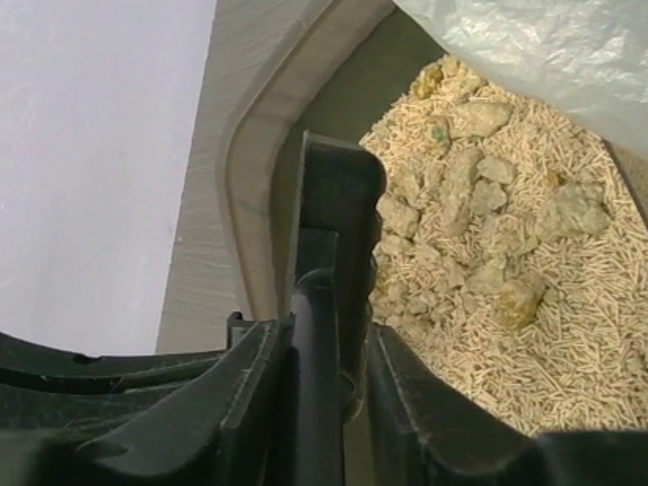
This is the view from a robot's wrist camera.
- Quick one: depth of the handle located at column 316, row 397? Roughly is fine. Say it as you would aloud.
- Eleven centimetres.
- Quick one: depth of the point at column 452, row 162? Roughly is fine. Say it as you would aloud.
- Thirty-five centimetres.
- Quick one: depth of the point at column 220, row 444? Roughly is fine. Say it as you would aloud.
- Eight centimetres.
